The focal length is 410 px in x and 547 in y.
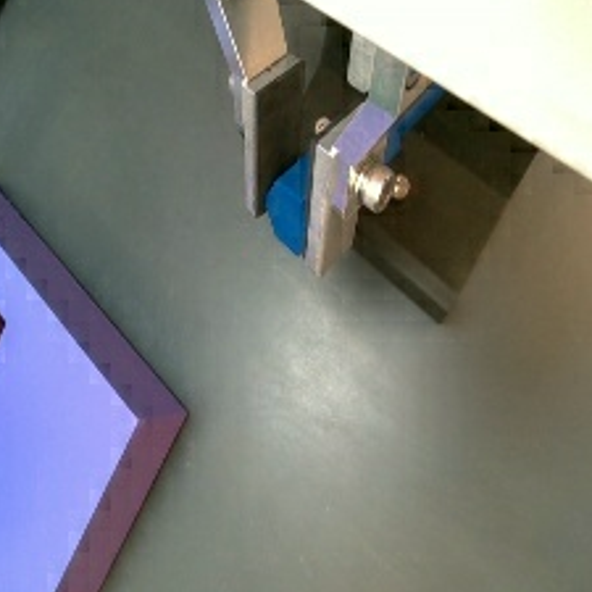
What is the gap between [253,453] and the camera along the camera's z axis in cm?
24.0

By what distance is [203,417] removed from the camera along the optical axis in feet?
0.820

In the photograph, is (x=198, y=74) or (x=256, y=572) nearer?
(x=256, y=572)

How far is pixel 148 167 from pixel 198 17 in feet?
0.280

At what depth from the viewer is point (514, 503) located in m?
0.205

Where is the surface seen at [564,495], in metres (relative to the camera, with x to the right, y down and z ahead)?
(0.127, 0.071, 0.200)

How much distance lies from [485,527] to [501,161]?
136mm

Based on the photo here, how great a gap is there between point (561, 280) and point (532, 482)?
76 mm

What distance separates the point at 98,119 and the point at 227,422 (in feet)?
0.632

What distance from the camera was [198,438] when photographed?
249 millimetres

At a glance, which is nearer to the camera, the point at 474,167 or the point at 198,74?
the point at 474,167

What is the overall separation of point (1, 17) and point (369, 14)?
0.393 meters

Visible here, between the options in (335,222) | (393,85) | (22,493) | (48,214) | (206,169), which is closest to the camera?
(393,85)

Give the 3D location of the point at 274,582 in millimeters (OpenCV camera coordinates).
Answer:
(-12, 121, 229)

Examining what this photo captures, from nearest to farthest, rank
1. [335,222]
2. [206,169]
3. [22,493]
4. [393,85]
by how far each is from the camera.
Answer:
[393,85] → [335,222] → [22,493] → [206,169]

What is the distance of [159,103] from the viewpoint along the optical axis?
283mm

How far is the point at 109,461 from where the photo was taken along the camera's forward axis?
7.96 inches

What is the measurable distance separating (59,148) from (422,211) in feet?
0.865

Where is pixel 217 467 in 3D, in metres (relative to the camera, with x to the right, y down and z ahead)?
(-0.048, 0.077, 0.244)

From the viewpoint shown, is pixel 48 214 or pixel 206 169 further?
pixel 48 214

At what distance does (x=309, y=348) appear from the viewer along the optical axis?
23.9 centimetres

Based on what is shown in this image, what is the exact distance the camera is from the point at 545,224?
0.215 metres

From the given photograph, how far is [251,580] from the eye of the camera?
23.2 cm
